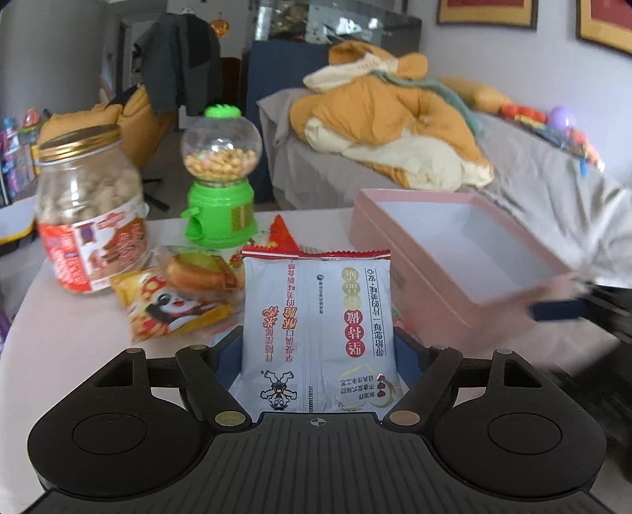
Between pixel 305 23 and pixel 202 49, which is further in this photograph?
pixel 305 23

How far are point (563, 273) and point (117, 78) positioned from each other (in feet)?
17.190

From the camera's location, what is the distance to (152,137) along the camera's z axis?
112.9 cm

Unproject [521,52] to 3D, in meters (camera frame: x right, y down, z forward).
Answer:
(0.901, -0.914, 0.809)

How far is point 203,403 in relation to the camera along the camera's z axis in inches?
2.55

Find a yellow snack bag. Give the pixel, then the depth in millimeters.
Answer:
(170,308), 192 millimeters

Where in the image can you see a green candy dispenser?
(219, 182)

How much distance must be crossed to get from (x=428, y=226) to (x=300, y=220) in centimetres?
17.4

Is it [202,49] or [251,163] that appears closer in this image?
[251,163]

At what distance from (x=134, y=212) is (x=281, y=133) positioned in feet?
3.330

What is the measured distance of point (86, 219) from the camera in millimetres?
184

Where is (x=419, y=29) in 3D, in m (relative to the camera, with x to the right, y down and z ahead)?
(0.613, -1.387, 1.283)

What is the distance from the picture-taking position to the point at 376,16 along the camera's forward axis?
4.188 feet

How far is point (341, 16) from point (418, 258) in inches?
67.10

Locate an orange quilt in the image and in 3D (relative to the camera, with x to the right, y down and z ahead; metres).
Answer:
[394,135], at (0.239, -0.389, 0.836)

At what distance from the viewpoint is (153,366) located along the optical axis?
0.264 feet

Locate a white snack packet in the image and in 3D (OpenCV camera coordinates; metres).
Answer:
(318, 332), at (0.001, 0.032, 0.129)

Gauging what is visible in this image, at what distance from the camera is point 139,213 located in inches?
9.34

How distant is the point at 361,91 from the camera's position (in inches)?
34.35

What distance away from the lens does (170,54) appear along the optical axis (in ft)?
2.770

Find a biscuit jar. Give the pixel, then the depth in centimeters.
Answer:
[89, 214], 18.5 centimeters

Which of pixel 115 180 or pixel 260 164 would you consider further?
pixel 260 164
